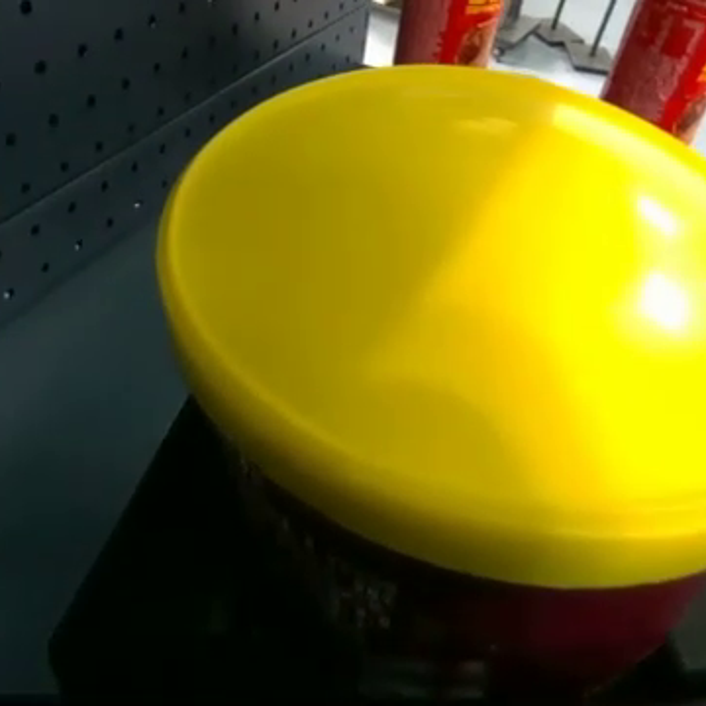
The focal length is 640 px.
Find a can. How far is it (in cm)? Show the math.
Location: (461, 38)
Edge pixels: (399, 33), (495, 33)
Size in the image = 495 − 399 = 96 px
Physical size ≈ 6.0 cm
Distance from the camera = focal length × physical size ÷ size in the image = 640 × 6.0 ÷ 96 = 40.0 cm
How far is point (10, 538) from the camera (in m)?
0.251
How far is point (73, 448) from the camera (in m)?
0.281
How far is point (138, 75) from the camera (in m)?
0.360
